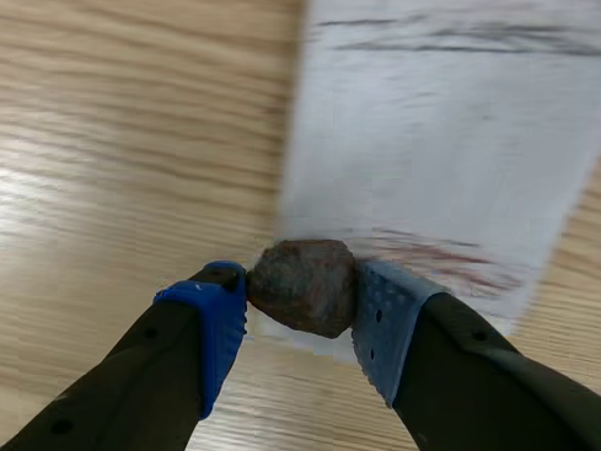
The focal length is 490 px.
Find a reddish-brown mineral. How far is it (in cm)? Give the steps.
Location: (301, 279)
Edge pixels: (247, 288), (355, 288)
Apparent span = 355 - 247 = 108 px
True span ≈ 3.1 cm
Depth = focal length * true span / apparent span = 490 * 3.1 / 108 = 14.1 cm
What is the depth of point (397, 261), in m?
0.120
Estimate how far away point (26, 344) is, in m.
0.164
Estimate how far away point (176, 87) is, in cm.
11.3
